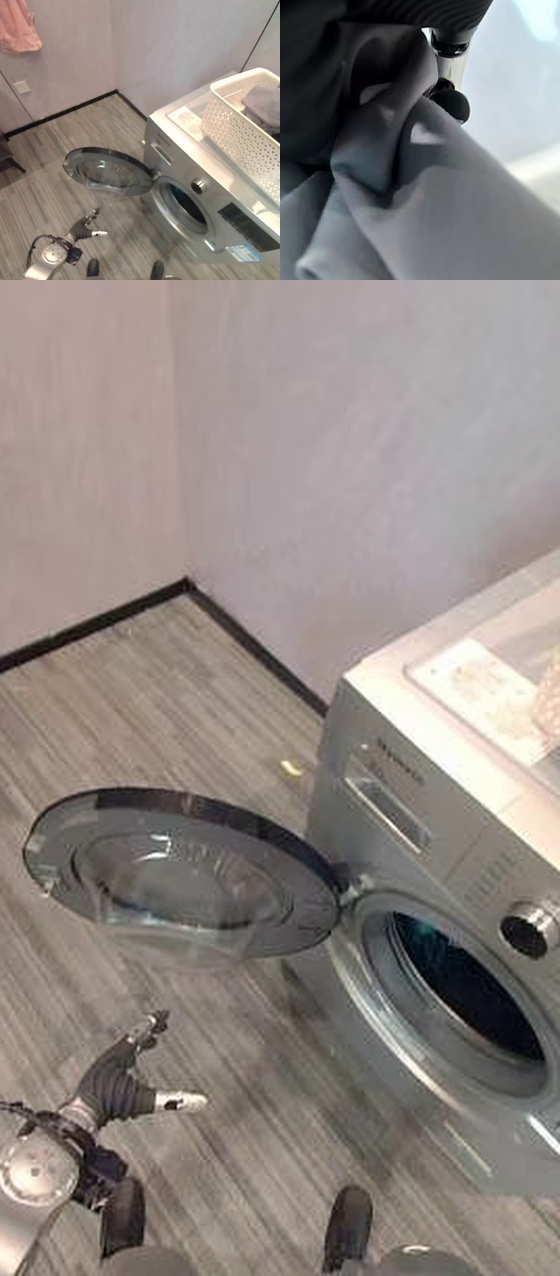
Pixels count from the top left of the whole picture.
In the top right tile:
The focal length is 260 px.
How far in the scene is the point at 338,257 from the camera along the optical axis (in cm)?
6.8

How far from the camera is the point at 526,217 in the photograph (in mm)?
84

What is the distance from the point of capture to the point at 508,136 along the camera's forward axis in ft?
1.513

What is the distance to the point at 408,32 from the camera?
3.89 inches

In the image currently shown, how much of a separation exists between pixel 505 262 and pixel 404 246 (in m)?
0.028

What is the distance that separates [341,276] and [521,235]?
53 mm

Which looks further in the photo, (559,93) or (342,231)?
(559,93)

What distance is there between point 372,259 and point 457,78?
0.087m

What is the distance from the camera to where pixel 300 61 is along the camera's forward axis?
58 millimetres

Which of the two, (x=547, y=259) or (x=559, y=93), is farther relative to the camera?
(x=559, y=93)

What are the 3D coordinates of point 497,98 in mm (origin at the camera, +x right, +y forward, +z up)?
(118, 458, 64)

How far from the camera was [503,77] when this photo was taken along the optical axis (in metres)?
0.452

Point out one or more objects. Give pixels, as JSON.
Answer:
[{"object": "grey cloth", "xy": [431, 230]}]

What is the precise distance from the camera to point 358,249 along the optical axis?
2.82 inches

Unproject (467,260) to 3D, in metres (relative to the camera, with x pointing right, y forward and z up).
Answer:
(0.013, 0.075, -0.035)

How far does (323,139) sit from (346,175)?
0.013m

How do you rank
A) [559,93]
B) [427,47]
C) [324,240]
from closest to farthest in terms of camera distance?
[324,240], [427,47], [559,93]

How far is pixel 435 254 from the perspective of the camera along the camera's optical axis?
0.074 metres
